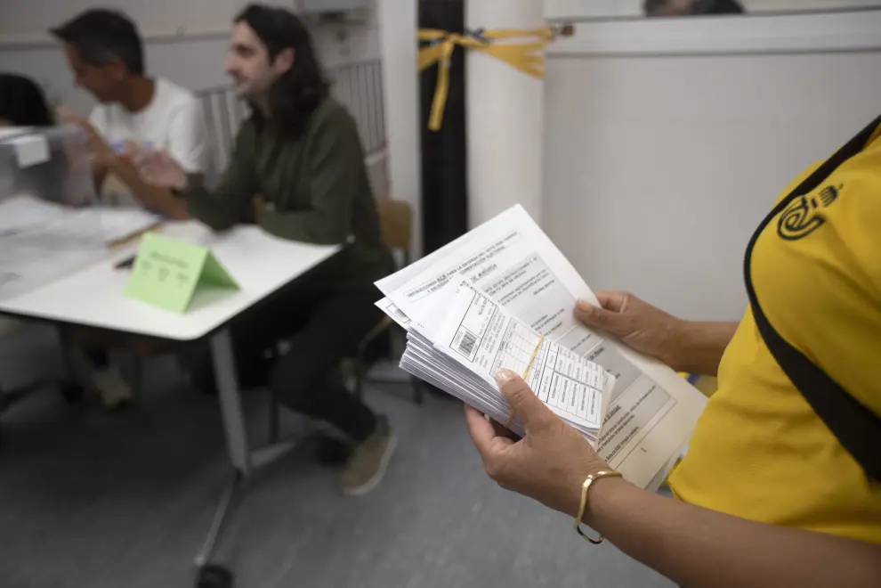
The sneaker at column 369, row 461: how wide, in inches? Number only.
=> 4.1
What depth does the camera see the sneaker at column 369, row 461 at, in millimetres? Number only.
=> 2344
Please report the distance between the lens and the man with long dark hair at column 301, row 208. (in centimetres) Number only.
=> 228.9
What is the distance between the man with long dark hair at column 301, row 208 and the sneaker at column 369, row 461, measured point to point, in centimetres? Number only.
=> 76.8
